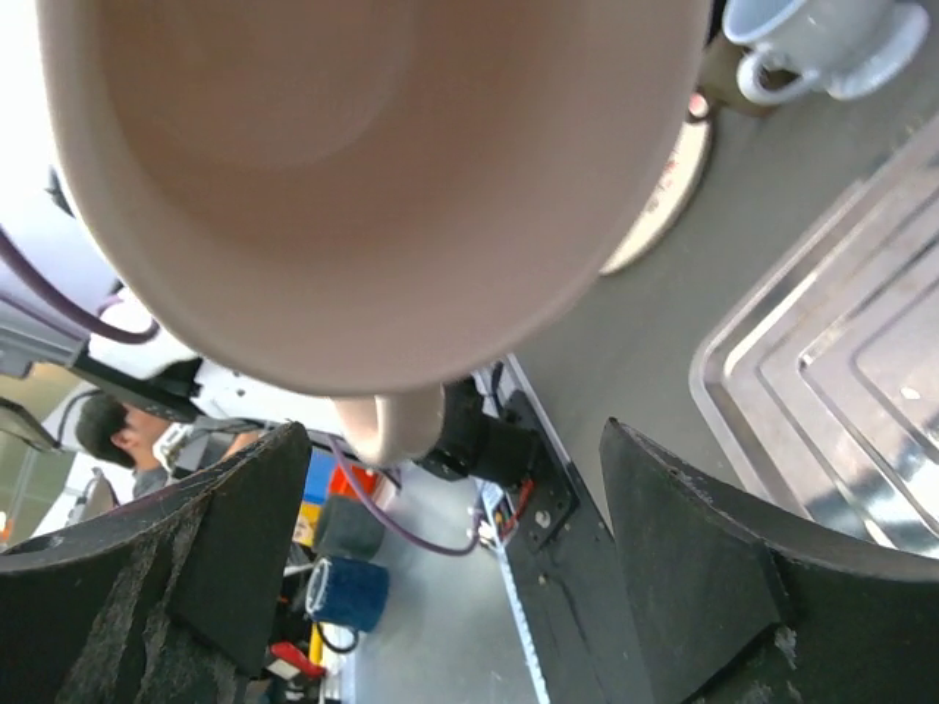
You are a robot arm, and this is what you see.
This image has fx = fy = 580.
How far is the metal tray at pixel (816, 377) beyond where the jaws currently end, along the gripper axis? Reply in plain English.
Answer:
12.8 centimeters or so.
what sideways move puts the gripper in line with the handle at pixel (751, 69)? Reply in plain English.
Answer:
Looks like 18.7 centimeters right.
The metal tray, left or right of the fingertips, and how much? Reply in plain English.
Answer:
21.1 centimeters right or so.
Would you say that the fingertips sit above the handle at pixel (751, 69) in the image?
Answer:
No.
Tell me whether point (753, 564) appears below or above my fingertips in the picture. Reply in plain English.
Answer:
Point (753, 564) appears below the fingertips in the picture.
